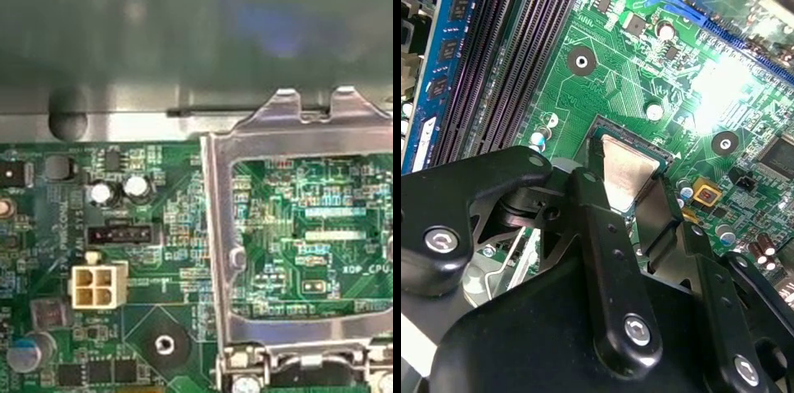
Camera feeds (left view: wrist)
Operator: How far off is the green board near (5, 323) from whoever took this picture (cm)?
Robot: 17
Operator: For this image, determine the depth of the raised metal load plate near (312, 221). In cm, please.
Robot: 16
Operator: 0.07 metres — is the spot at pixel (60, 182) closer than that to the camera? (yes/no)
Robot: No
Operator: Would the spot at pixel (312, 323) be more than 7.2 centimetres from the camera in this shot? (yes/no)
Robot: Yes
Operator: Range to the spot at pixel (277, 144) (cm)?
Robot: 14
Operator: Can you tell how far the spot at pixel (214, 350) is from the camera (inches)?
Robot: 6
